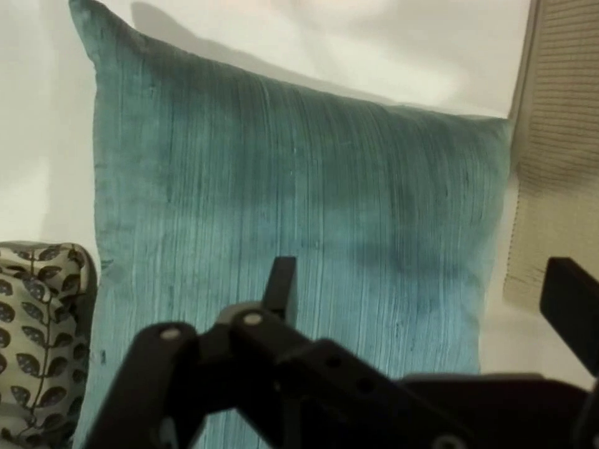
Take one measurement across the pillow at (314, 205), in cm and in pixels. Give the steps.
Real size ≈ 29.4 cm
Edge pixels: (96, 211), (501, 200)
Size in the image = √((501 - 96)² + (211 - 200)²) = 405 px
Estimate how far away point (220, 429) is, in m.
0.270
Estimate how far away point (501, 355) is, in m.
0.509
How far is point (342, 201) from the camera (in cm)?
28.5
